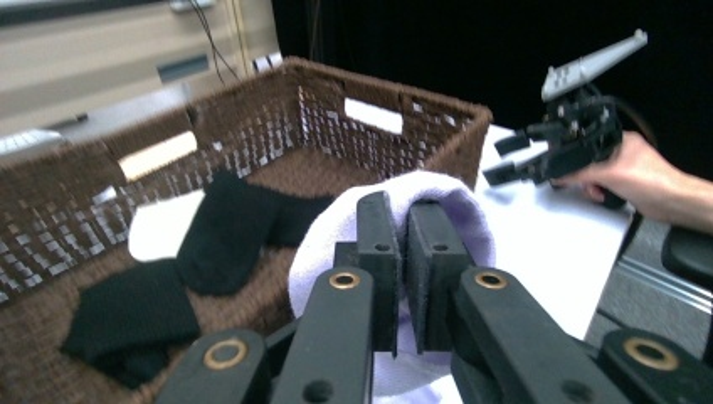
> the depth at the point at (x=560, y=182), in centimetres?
Roughly 39.9 cm from the viewpoint.
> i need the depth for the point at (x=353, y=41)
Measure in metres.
1.631 m, roughly.
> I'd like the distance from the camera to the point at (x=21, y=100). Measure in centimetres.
It's roughly 115.9 cm from the lens.
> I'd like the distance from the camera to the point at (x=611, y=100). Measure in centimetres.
Estimated at 34.7 cm.
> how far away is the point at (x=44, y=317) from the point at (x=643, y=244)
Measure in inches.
It comes to 62.2 in.
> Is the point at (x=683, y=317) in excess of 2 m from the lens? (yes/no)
no
